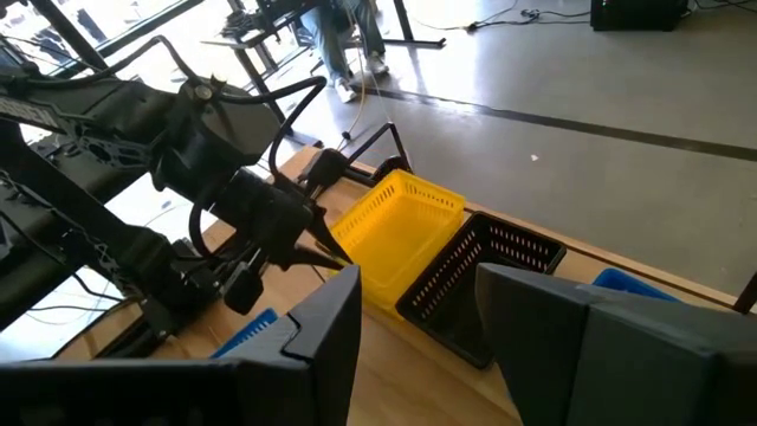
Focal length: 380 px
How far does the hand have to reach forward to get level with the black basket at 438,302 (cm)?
32.1 centimeters
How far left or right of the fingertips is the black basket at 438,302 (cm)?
right 5.3 centimeters
